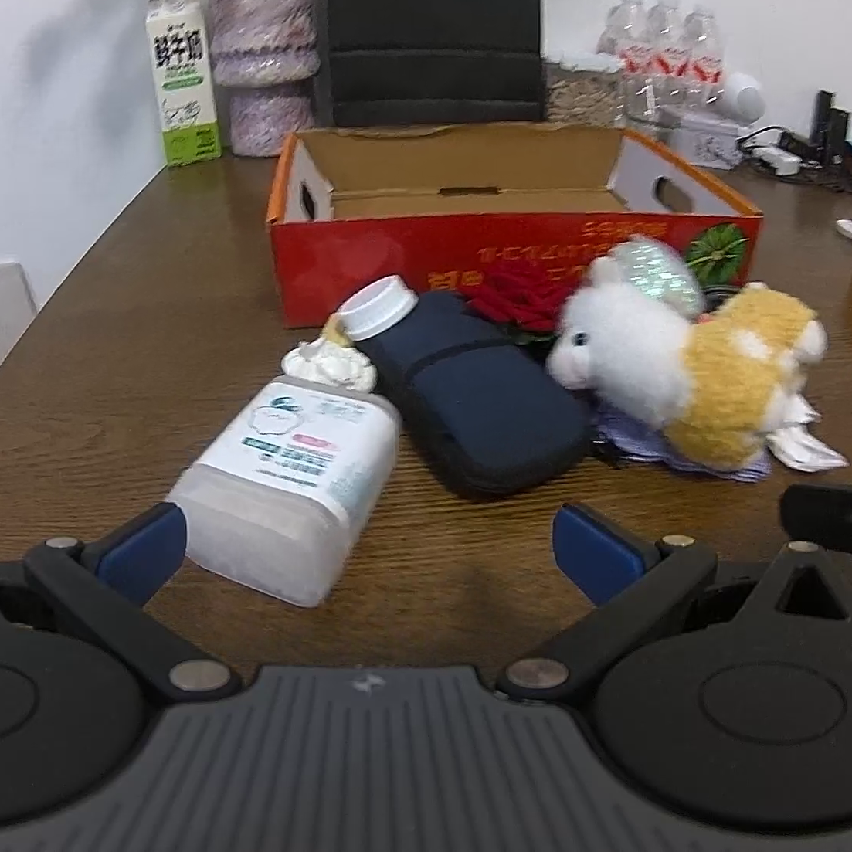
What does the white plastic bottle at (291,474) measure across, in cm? roughly 6.6 cm
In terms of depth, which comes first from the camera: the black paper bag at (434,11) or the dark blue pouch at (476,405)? the dark blue pouch
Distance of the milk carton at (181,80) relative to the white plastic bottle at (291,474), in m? roughly 0.616 m
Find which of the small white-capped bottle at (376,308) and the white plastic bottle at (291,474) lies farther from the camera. the small white-capped bottle
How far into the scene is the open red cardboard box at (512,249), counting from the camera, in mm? roughly 327 mm
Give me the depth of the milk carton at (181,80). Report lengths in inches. roughly 24.7 in
